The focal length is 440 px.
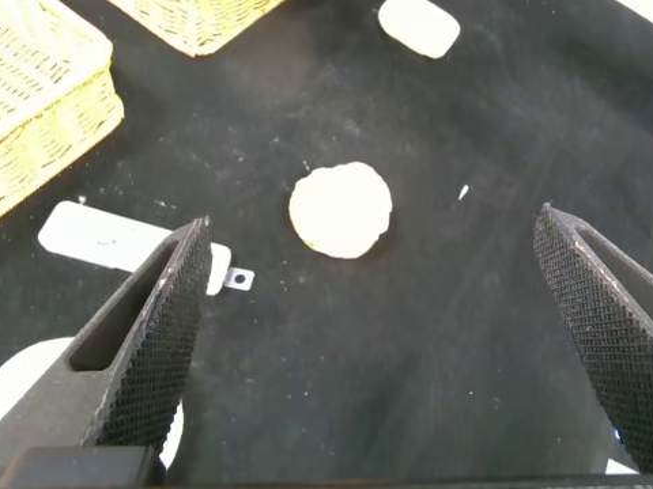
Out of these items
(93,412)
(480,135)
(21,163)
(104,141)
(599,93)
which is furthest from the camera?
(599,93)

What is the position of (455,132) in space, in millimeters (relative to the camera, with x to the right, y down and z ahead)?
(131, -114, 444)

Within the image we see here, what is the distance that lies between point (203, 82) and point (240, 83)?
3.3cm

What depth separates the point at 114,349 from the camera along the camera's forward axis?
84 mm

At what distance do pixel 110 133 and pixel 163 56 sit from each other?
0.10 meters

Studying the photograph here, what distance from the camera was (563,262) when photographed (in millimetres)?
103

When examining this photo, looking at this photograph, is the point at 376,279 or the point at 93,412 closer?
the point at 93,412

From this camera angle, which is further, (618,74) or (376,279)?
(618,74)

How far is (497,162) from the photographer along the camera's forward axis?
1.436 ft

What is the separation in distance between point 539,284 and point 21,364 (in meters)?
0.38

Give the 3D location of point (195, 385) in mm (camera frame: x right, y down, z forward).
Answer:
(-86, 93, 291)

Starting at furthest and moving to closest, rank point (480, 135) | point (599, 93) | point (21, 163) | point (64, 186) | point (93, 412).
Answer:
1. point (599, 93)
2. point (480, 135)
3. point (64, 186)
4. point (21, 163)
5. point (93, 412)

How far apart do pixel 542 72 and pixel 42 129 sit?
0.51 metres

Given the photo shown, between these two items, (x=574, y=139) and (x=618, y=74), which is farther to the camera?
(x=618, y=74)

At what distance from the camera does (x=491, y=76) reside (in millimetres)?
493

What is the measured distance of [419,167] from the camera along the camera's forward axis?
414 mm

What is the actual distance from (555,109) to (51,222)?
1.663 feet

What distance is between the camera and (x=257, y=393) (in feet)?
0.97

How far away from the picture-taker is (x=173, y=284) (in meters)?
0.10

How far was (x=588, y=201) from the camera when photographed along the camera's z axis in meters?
0.44

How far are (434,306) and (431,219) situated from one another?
0.08 m

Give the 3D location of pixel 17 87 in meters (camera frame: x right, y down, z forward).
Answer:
(-0.241, -0.123, 0.345)

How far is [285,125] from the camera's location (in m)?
0.40
